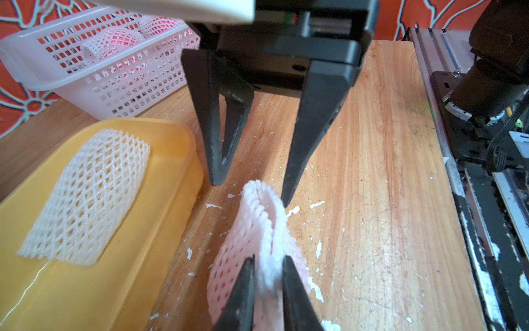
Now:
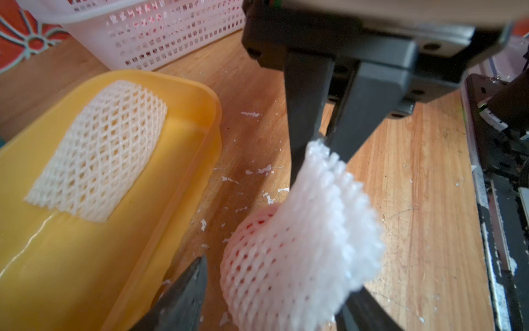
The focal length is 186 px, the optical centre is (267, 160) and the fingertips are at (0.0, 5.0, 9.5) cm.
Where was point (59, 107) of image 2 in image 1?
[48, 162]
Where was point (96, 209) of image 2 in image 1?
[84, 253]
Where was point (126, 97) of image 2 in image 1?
[109, 143]
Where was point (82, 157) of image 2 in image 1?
[69, 205]
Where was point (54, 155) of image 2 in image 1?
[44, 207]
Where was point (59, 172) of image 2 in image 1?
[49, 222]
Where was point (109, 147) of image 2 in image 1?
[94, 192]
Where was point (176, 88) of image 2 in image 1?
[156, 129]
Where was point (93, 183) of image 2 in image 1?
[80, 228]
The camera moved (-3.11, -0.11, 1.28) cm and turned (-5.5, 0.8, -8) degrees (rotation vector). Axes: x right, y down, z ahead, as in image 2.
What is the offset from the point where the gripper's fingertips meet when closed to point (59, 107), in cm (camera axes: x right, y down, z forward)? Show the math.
In image 1: (48, 162)
Lens distortion: small
Without the rotation = (48, 162) rotated by (5.5, -0.8, 8) degrees = (42, 112)
Parallax in x = 42 - 59 = -17 px
Pixels from centre = 42 - 267 = -225 px
Depth = (focal length × move right - pixels from centre × move ahead) / parallax = (186 × (-3.11) - (-225) × 1.28) / (-17) = (-578.46 - (-288)) / (-17) = -290.46 / (-17) = 17.1 cm
Right of the camera ≈ -19.2 cm
Down from the camera ≈ -4.5 cm
Offset = (right, down, depth) - fingertips = (-19.2, -4.5, 17.1) - (0.0, 5.0, 9.5) = (-19.2, -9.5, 7.6) cm
Between the fingers? no
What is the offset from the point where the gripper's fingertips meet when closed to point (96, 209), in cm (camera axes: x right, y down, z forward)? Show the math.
In image 1: (84, 253)
Lens distortion: small
Without the rotation = (84, 253) rotated by (5.5, -0.8, 8) degrees = (76, 207)
Parallax in x = 76 - 96 = -20 px
Pixels from centre = 76 - 267 = -191 px
Depth = (focal length × move right - pixels from centre × move ahead) / parallax = (186 × (-3.11) - (-191) × 1.28) / (-20) = (-578.46 - (-244.48)) / (-20) = -333.98 / (-20) = 16.7 cm
Right of the camera ≈ -15.5 cm
Down from the camera ≈ 4.2 cm
Offset = (right, down, depth) - fingertips = (-15.5, 4.2, 16.7) - (0.0, 5.0, 9.5) = (-15.5, -0.8, 7.2) cm
Between the fingers? no
